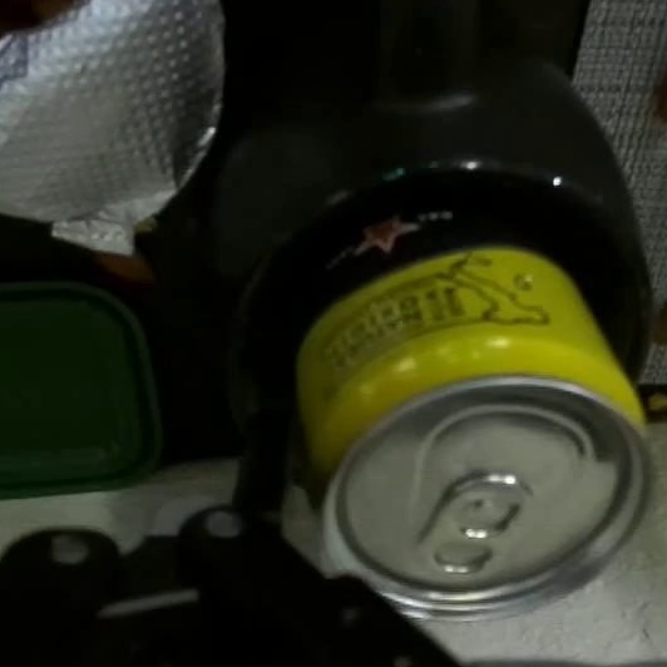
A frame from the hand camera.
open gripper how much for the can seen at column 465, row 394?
53 mm.
